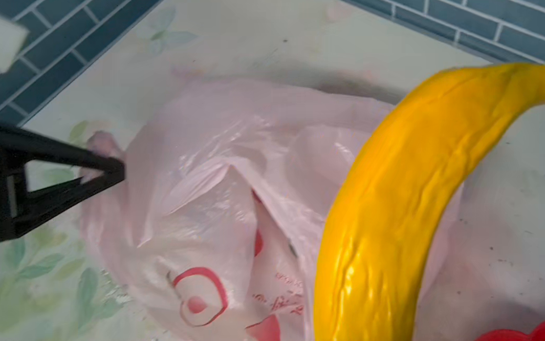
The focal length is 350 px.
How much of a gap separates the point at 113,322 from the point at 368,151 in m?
0.480

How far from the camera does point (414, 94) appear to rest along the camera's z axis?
0.087 metres

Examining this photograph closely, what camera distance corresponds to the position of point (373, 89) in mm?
532

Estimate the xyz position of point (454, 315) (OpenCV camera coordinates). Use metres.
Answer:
(0.206, 0.156, 0.369)

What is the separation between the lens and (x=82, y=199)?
32.0 centimetres

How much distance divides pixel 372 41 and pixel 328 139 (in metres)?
0.349

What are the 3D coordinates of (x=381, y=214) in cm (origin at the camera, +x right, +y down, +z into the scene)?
(2.7, 1.0, 8.4)

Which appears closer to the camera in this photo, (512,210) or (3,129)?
(3,129)

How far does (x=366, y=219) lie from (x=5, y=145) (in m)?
0.268

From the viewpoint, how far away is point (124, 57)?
70.3 centimetres

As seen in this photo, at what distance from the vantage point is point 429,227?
8.2 centimetres

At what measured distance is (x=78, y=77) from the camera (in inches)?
27.87

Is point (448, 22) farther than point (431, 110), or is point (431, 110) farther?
point (448, 22)

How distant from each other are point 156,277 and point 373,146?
0.333 metres

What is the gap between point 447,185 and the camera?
0.268ft

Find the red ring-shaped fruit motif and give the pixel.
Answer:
(199, 297)

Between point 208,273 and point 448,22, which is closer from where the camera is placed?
point 208,273

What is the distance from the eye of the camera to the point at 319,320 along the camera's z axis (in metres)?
0.091
